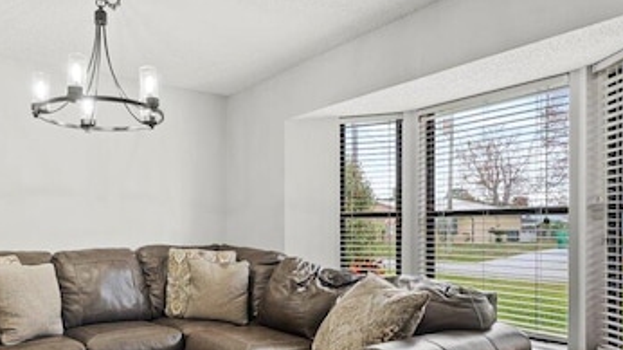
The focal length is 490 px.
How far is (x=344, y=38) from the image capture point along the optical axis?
11.9ft

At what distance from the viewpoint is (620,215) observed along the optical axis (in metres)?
2.87

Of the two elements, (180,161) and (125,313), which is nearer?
(125,313)

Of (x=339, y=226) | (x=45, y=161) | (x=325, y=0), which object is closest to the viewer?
(x=325, y=0)

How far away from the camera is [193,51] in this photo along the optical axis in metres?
3.63

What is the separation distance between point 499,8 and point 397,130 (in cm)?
141

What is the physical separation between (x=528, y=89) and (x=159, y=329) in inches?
110

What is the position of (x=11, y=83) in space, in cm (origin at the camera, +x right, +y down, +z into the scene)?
(-227, -71, 344)

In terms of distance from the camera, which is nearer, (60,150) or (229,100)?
(60,150)

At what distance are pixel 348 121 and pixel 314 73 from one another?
22.7 inches

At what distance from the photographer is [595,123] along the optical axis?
3.09 metres

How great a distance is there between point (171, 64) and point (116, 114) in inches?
27.8

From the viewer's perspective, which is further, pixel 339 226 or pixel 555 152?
pixel 339 226

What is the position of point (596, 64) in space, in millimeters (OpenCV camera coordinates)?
(1470, -563, 3067)

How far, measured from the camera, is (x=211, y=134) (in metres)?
4.70

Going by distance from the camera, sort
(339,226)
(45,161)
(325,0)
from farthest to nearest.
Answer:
(339,226) > (45,161) > (325,0)

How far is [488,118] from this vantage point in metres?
3.60

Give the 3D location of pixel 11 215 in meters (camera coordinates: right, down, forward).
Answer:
(-2.27, 0.29, 3.33)

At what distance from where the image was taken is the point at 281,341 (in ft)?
9.50

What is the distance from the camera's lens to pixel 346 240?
4232mm

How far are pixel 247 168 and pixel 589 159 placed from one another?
2.58 meters

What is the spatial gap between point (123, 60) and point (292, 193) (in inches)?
68.8

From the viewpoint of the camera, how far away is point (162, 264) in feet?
12.4
